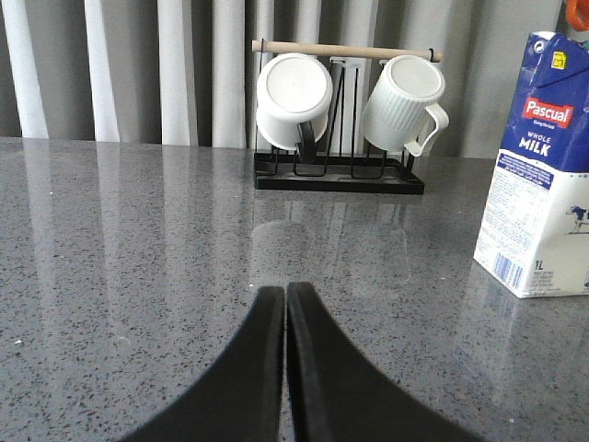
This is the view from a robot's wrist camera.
Q: The cup at pixel x=409, y=87 less wide than 16 cm? (Y/N)
A: Y.
